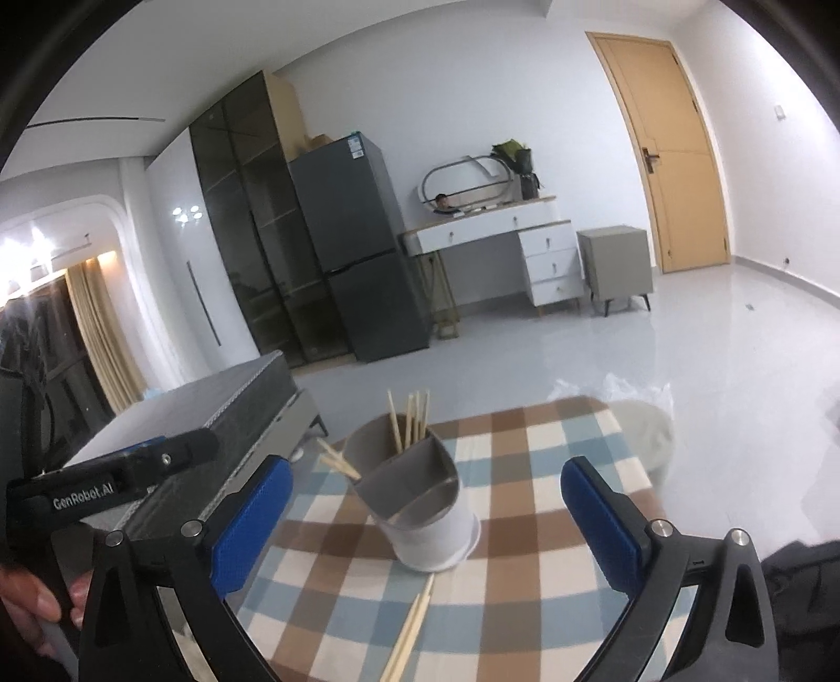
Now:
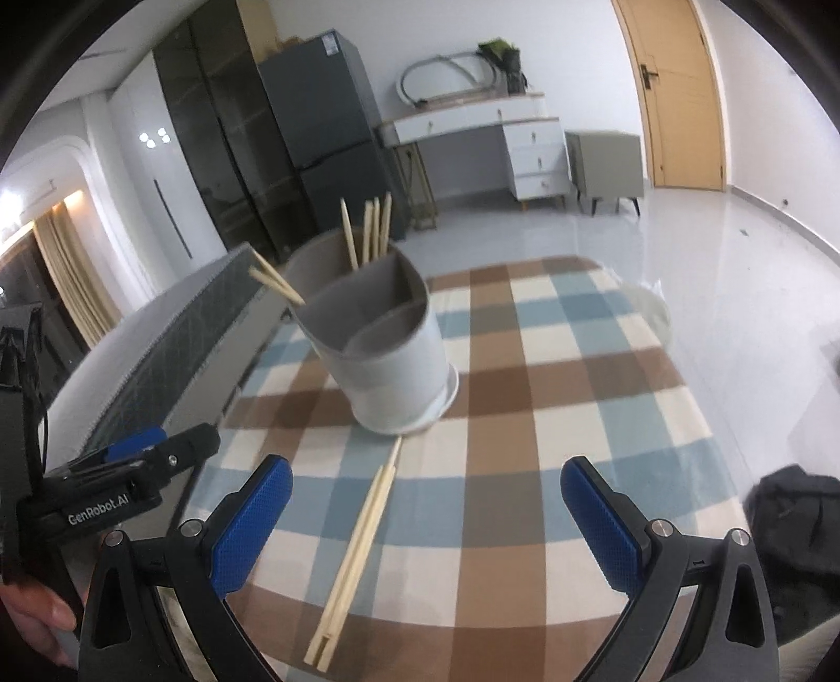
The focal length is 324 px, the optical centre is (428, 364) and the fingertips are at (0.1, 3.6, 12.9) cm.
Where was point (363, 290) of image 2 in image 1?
[406, 470]
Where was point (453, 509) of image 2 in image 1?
[474, 626]
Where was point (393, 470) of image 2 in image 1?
[428, 597]
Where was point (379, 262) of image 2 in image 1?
[419, 445]
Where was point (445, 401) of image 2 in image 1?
[470, 546]
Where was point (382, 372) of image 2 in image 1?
[423, 536]
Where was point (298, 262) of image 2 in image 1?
[353, 442]
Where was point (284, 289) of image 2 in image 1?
[343, 467]
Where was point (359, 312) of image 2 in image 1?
[403, 485]
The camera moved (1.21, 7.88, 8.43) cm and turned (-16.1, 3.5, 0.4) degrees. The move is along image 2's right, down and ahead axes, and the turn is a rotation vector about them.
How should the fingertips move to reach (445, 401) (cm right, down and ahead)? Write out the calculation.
Match in image 1: (470, 546)
Lens distortion: too large to triangulate
Estimated depth ~ 30.8 cm
Right of the camera = (x - centre x) * depth / focal length = (445 - 428) * 30.8 / 324 = 1.6 cm
Down from the camera = (y - centre y) * depth / focal length = (401 - 364) * 30.8 / 324 = 3.5 cm
Offset = (right, down, depth) - fingertips = (1.6, 3.5, 30.8) - (0.1, 3.6, 12.9) = (1.5, -0.1, 17.9) cm
Would closing now pinch that exact spot? no
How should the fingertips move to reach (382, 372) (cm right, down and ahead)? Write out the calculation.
Match in image 1: (423, 536)
Lens distortion: too large to triangulate
Estimated depth ~ 24.6 cm
Right of the camera = (x - centre x) * depth / focal length = (382 - 428) * 24.6 / 324 = -3.5 cm
Down from the camera = (y - centre y) * depth / focal length = (372 - 364) * 24.6 / 324 = 0.6 cm
Offset = (right, down, depth) - fingertips = (-3.5, 0.6, 24.6) - (0.1, 3.6, 12.9) = (-3.6, -3.0, 11.7) cm
Would closing now pinch that exact spot? no
